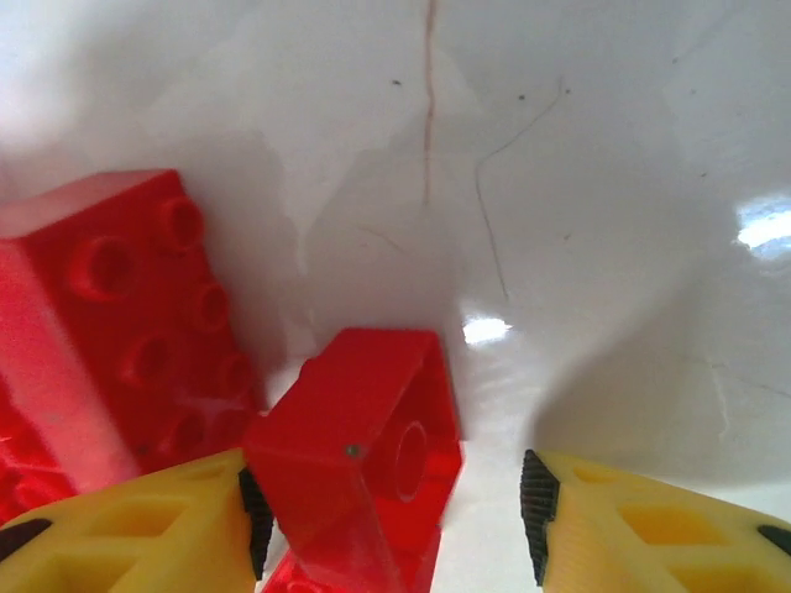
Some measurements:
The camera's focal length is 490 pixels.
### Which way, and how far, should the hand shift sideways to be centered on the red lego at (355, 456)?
About 6 mm to the left.

